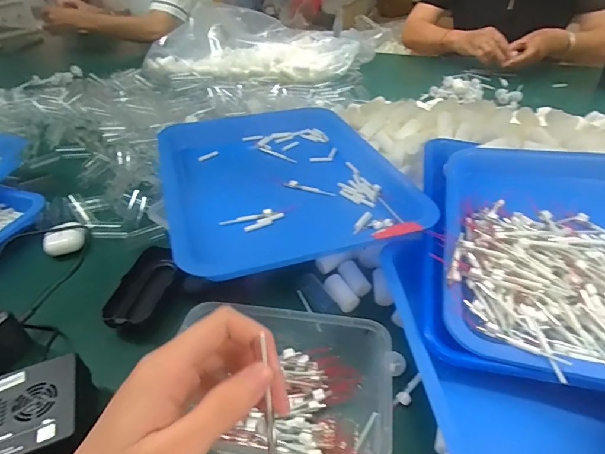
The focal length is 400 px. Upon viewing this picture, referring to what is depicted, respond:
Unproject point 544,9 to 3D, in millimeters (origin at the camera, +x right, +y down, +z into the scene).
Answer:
(648, -584, 1064)

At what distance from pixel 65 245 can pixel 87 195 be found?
105 mm

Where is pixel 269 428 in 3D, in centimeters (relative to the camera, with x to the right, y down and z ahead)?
(-1.7, 10.3, 20.3)

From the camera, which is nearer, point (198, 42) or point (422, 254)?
point (422, 254)

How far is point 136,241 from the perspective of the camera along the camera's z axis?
1.688 ft

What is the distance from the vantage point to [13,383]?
30.8 cm

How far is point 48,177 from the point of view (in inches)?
24.75

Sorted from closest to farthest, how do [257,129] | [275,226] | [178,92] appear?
[275,226] < [257,129] < [178,92]

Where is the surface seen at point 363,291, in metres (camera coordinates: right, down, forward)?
(0.066, 0.070, 0.427)

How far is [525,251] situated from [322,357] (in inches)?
8.03

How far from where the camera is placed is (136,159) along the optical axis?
66.3cm

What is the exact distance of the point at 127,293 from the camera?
16.73 inches

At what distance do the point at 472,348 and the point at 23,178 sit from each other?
0.649 meters

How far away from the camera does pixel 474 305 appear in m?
0.331

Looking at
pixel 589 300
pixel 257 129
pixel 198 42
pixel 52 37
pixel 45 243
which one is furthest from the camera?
pixel 52 37

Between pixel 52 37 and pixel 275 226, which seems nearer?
pixel 275 226

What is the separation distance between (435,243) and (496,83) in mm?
717

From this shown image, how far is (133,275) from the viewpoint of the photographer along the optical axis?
1.432ft

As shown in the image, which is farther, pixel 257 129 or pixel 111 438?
pixel 257 129

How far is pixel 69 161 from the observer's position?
2.284 feet

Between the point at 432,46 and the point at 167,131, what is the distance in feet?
2.773

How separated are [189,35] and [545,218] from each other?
0.945 meters

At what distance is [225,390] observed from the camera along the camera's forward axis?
0.599 ft
